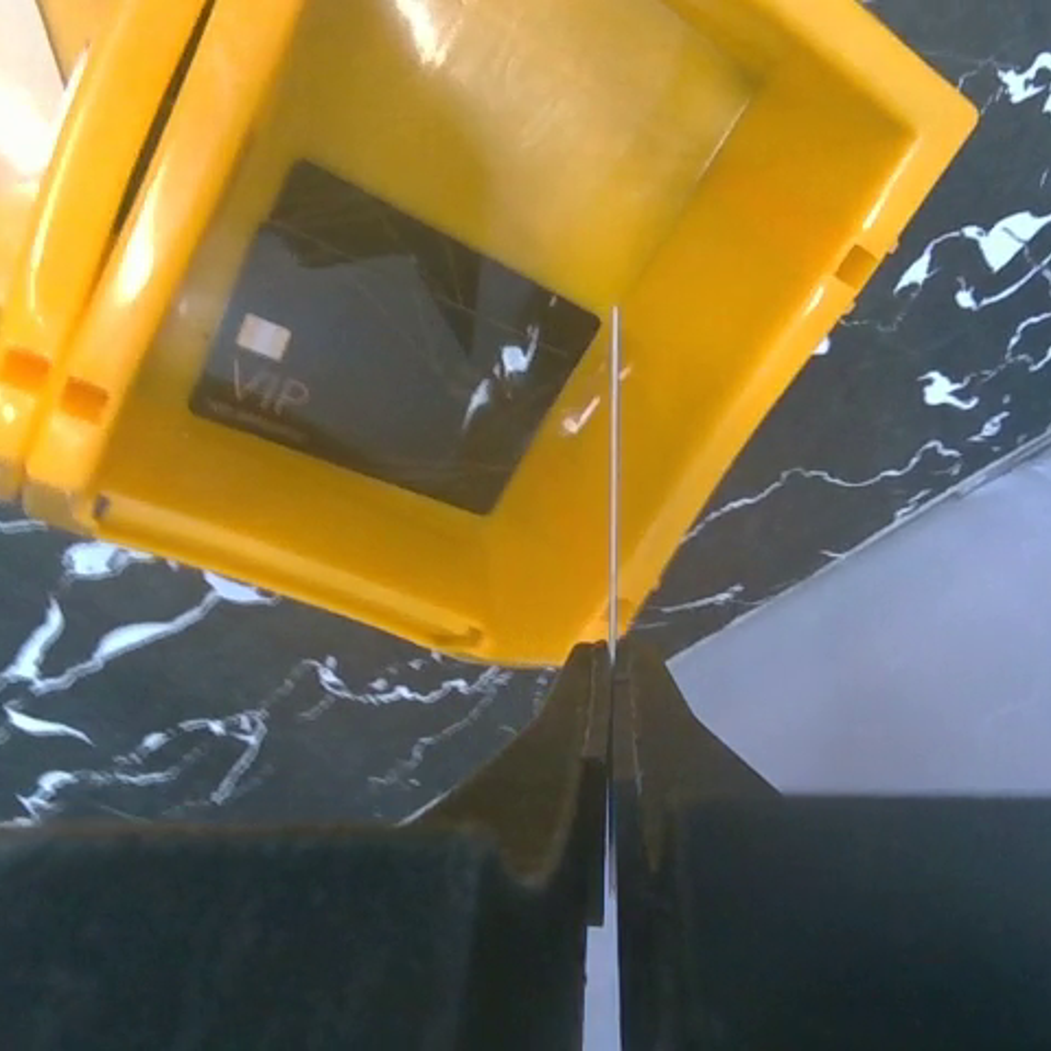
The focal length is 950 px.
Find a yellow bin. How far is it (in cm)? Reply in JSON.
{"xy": [454, 174], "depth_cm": 22.8}
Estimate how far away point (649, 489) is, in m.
0.210
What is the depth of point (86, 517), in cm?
19.9
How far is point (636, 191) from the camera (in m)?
0.241
